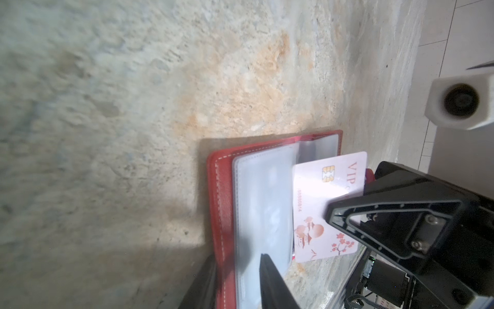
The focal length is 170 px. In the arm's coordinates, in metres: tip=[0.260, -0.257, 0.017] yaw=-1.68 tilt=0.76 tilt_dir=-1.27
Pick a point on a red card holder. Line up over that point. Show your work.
Red card holder: pixel (220, 183)
Spot straight below the gripper: (232, 259)
Offset right in the picture ≈ -0.007 m
Offset up in the picture ≈ 0.043 m
Picture right, in the arm's axes = (cos(yaw), sin(yaw)) = (cos(-1.68), sin(-1.68)) = (-0.109, -0.994)
Picture up, in the arm's axes = (-sin(yaw), cos(yaw)) = (0.994, -0.109)
Move = offset right × picture right + offset up × picture up = -0.007 × (-0.109, -0.994) + 0.043 × (0.994, -0.109) = (0.044, 0.002) m
Target = tip + move = (0.260, -0.257) + (0.044, 0.002) = (0.304, -0.255) m
Length of the move = √(0.044² + 0.002²) = 0.044 m
Lined up before the move (within 0.02 m)? 0.044 ≥ 0.02, so no
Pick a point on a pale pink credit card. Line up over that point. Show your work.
Pale pink credit card: pixel (333, 177)
Spot straight below the gripper: (232, 259)
Offset right in the picture ≈ 0.083 m
Offset up in the picture ≈ 0.033 m
Picture right, in the arm's axes = (cos(yaw), sin(yaw)) = (cos(-1.68), sin(-1.68)) = (-0.109, -0.994)
Picture up, in the arm's axes = (-sin(yaw), cos(yaw)) = (0.994, -0.109)
Move = offset right × picture right + offset up × picture up = 0.083 × (-0.109, -0.994) + 0.033 × (0.994, -0.109) = (0.024, -0.086) m
Target = tip + move = (0.260, -0.257) + (0.024, -0.086) = (0.284, -0.343) m
Length of the move = √(0.024² + (-0.086)²) = 0.089 m
Lined up before the move (within 0.02 m)? 0.089 ≥ 0.02, so no
